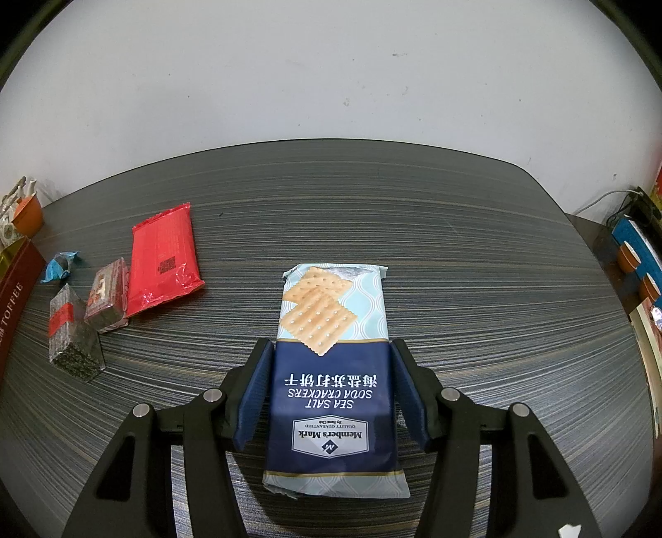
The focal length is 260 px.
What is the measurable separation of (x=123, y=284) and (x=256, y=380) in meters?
0.133

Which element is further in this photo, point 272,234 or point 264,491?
point 272,234

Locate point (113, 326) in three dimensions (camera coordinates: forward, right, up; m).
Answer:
(0.126, -0.148, -0.032)

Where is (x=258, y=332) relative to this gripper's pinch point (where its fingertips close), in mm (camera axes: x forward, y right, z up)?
(5, -40, 8)

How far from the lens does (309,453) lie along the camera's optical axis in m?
0.080

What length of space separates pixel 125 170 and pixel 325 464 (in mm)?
504

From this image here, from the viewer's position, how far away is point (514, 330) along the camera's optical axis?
132mm

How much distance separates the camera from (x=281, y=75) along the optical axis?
24.1 cm

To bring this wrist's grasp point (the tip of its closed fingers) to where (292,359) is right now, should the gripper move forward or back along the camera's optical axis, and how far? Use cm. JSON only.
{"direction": "back", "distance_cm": 2.2}

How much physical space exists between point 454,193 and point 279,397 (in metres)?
0.241

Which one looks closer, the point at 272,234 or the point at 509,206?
the point at 272,234

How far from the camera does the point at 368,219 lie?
0.194 m

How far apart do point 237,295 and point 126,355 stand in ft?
0.290

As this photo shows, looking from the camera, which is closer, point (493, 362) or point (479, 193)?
point (493, 362)

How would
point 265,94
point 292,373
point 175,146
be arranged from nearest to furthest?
point 292,373
point 265,94
point 175,146

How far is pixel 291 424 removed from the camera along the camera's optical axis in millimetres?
88

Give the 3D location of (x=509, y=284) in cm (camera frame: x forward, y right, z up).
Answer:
(15.5, 13.4, -0.3)

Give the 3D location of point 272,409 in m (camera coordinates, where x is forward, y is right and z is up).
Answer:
(0.093, -0.023, -0.053)

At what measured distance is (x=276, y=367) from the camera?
0.105 meters

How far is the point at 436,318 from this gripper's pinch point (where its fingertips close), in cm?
6.4

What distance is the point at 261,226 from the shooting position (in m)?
0.190

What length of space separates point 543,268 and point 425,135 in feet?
0.795

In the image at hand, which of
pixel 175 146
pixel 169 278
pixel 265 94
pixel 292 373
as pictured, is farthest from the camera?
pixel 175 146

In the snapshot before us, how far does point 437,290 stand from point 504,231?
11.5 cm

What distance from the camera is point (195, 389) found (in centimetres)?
11.2

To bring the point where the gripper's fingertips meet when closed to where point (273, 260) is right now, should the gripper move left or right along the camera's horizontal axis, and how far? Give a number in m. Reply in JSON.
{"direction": "left", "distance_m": 0.039}

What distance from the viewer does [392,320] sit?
14.0 centimetres
